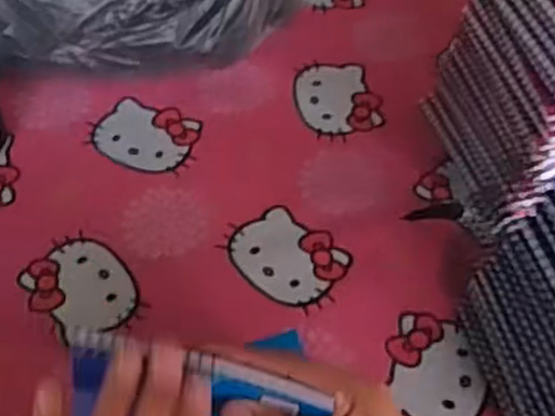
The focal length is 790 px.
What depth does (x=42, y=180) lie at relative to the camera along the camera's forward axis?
0.638m

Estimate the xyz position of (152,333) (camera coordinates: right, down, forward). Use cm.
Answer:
(-9.4, 9.1, 58.7)

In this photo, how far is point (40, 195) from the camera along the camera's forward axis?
0.630 meters

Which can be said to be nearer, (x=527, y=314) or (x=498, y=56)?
(x=527, y=314)

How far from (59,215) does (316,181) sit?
8.38 inches

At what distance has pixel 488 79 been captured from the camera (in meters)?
0.617

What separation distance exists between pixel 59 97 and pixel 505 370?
414 mm

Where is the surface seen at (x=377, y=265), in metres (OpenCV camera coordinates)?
(0.074, 0.042, 0.634)

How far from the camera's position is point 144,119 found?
2.241 feet

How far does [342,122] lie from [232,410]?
0.351m

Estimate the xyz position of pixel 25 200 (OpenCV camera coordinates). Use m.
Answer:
(-0.206, -0.005, 0.627)

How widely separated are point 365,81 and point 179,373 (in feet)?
1.360

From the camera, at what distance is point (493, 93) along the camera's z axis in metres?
0.619

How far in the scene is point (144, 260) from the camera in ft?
2.002

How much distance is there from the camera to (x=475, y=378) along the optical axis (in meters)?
0.596

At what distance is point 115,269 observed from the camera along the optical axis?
1.983 ft

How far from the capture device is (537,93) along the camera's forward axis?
22.05 inches

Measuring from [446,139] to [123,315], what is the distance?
0.312 meters

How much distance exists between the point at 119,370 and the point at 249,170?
30.4cm

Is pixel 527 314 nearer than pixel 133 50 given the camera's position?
Yes
